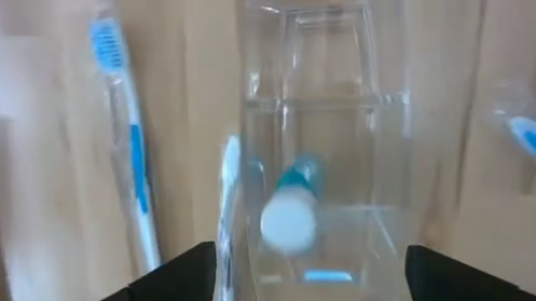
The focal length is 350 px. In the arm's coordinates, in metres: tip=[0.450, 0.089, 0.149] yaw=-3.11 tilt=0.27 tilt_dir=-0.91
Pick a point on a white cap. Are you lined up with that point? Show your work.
White cap: at (288, 219)
Where the gripper would land: (326, 202)
Error right in the image: about -0.012 m
Error up in the image: about 0.005 m (measured parallel to the ground, though from here the point appears below the landing spot)
Image right, in the arm's axes = (cos(yaw), sin(yaw)) = (cos(-3.11), sin(-3.11)) = (-1.000, -0.032)
Image up, in the arm's axes = (-sin(yaw), cos(yaw)) = (0.032, -1.000)
Move = error right * image right + error up * image up = -0.012 * (-1.000, -0.032) + 0.005 * (0.032, -1.000) = (0.012, -0.005) m
Target = tip + move = (0.450, 0.089) + (0.012, -0.005) = (0.462, 0.084) m
Distance to move = sqrt(0.012^2 + (-0.005)^2) = 0.013 m
Lined up (within 0.02 m)? 0.013 < 0.02, so yes
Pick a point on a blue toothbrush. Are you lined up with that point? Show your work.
Blue toothbrush: at (534, 135)
Where the gripper would land: (326, 202)
Error right in the image: about 0.118 m
Error up in the image: about 0.041 m
Image right, in the arm's axes = (cos(yaw), sin(yaw)) = (cos(-3.11), sin(-3.11)) = (-1.000, -0.032)
Image up, in the arm's axes = (-sin(yaw), cos(yaw)) = (0.032, -1.000)
Move = error right * image right + error up * image up = 0.118 * (-1.000, -0.032) + 0.041 * (0.032, -1.000) = (-0.117, -0.045) m
Target = tip + move = (0.450, 0.089) + (-0.117, -0.045) = (0.333, 0.044) m
Distance to move = sqrt((-0.117)^2 + (-0.045)^2) = 0.125 m
Lined up (within 0.02 m)? 0.125 >= 0.02, so no
